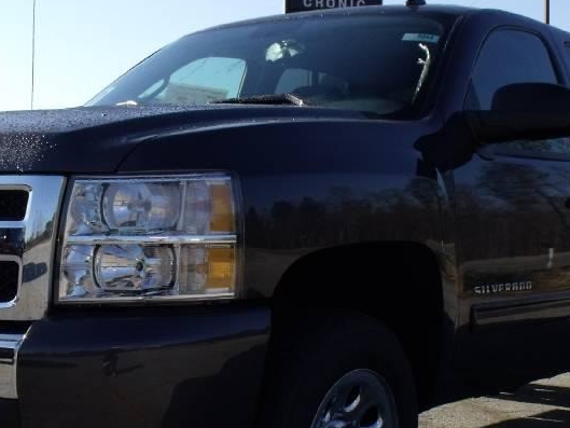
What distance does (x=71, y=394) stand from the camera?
97.8 inches

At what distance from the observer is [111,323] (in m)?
2.54

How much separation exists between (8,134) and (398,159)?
124 cm

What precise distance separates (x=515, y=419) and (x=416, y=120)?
114 inches

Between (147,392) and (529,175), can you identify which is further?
(529,175)

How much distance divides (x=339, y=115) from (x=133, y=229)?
39.4 inches

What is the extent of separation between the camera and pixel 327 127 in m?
3.17

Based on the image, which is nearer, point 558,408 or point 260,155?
point 260,155

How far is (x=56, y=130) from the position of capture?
2.76 m

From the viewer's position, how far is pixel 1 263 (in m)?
2.64

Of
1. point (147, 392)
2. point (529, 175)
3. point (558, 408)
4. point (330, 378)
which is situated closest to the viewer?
point (147, 392)

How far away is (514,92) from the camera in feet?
12.3

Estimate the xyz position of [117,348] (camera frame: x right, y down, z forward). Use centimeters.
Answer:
(-40, 32, 249)

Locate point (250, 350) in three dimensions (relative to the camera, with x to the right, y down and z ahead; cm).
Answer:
(-9, 35, 269)

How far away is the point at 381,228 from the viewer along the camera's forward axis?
3.22 m

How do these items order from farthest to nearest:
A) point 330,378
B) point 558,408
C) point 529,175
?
point 558,408, point 529,175, point 330,378

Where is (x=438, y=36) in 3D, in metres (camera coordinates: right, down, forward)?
(0.58, -0.67, 4.06)

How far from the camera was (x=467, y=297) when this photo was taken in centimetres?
365

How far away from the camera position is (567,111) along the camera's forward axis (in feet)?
12.3

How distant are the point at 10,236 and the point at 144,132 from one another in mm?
455

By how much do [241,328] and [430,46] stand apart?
5.71 ft

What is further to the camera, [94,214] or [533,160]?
[533,160]

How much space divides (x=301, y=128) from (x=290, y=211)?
0.31m
